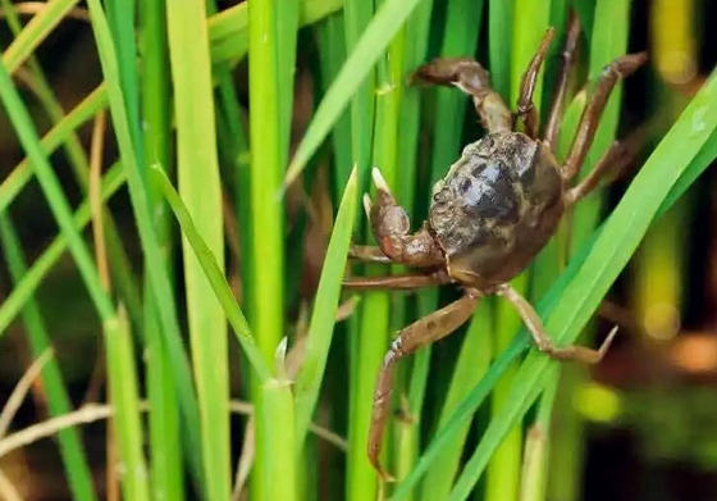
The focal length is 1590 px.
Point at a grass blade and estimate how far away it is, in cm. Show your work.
Location: (323, 314)
Opposite edges: (297, 452), (354, 171)
Size in pixels = √((354 − 297)² + (452 − 171)²) = 287 px
Actual size ≈ 5.2 cm
Distance = focal length × actual size ÷ size in pixels = 1590 × 5.2 ÷ 287 = 28.8 cm
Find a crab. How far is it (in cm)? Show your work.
Location: (487, 209)
Opposite edges: (368, 451), (579, 28)
Size in pixels = √((579 − 368)² + (451 − 28)²) = 473 px
Actual size ≈ 9.2 cm
Distance = focal length × actual size ÷ size in pixels = 1590 × 9.2 ÷ 473 = 30.9 cm
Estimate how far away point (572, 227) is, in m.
0.324
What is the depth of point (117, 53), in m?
0.283
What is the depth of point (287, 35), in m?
0.283
